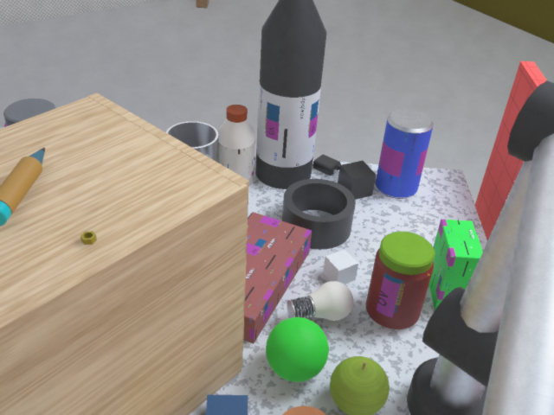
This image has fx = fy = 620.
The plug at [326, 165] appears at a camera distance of 966mm.
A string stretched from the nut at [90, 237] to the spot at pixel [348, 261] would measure 394mm.
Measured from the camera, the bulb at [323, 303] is 705mm away.
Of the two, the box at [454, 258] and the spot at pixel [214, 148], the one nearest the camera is the box at [454, 258].
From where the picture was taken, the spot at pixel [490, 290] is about 528mm away.
